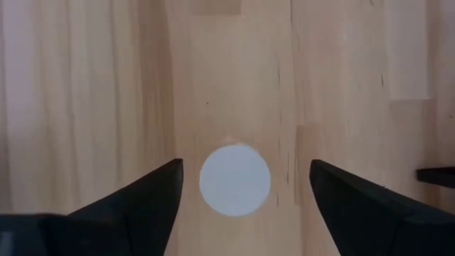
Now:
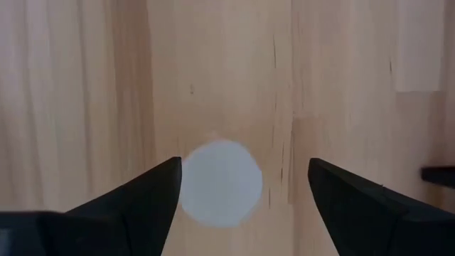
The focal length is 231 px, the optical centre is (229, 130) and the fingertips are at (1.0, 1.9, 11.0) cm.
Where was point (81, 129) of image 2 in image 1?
[112, 136]
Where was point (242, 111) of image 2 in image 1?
[251, 120]
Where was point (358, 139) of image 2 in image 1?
[357, 143]
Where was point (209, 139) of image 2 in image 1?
[224, 143]
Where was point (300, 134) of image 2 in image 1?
[303, 139]
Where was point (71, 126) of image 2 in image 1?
[104, 134]
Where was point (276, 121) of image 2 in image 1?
[282, 128]
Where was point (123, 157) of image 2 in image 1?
[148, 160]
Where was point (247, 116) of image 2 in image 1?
[256, 124]
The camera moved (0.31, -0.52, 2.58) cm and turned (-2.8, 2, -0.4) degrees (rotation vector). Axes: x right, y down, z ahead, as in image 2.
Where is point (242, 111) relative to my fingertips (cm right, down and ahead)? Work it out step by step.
Match in image 1: (251, 120)
Lens distortion: small
Corrected for the turn = (251, 120) rotated by (2.8, -2, 0.4) degrees = (243, 109)
Disparity in y = 109 - 111 = -2 px, too small to triangulate
Depth by eye ≈ 18.4 cm
Right of the camera = (x - centre x) × depth / focal length = (242 - 229) × 18.4 / 231 = 1.0 cm
Down from the camera = (y - centre y) × depth / focal length = (111 - 130) × 18.4 / 231 = -1.5 cm
Offset = (right, down, depth) - fingertips = (1.0, -1.5, 18.4) - (1.0, 1.9, 11.0) = (0.0, -3.4, 7.4) cm
Would the fingertips close on that exact spot? no
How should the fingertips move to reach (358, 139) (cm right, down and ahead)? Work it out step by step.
Match in image 1: (357, 143)
Lens distortion: small
Corrected for the turn = (357, 143) rotated by (2.8, -2, 0.4) degrees = (346, 132)
Disparity in x = 346 - 358 = -12 px
Pixels from centre = 346 - 229 = 117 px
Depth = (focal length × move right - pixels from centre × move ahead) / disparity = (231 × 0.31 - 117 × 2.58) / (-12) = (71.61 - 301.86) / (-12) = -230.25 / (-12) = 19.2 cm
Right of the camera ≈ 10.9 cm
Down from the camera ≈ 0.8 cm
Offset = (right, down, depth) - fingertips = (10.9, 0.8, 19.2) - (1.0, 1.9, 11.0) = (9.9, -1.1, 8.2) cm
Would the fingertips close on that exact spot? no
